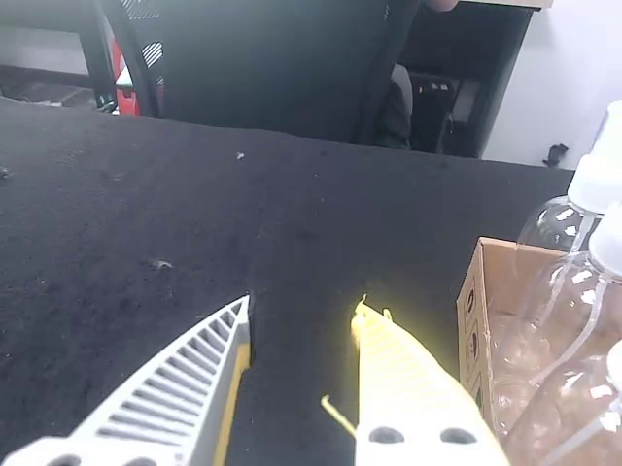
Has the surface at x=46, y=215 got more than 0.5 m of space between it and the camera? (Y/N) N.
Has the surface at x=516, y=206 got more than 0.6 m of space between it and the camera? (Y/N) N.
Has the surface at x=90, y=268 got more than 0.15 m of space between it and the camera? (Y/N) Y.
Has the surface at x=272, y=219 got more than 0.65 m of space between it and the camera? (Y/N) N.
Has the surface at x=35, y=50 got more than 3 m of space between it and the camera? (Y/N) N.
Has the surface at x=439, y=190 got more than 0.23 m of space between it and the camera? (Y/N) Y.
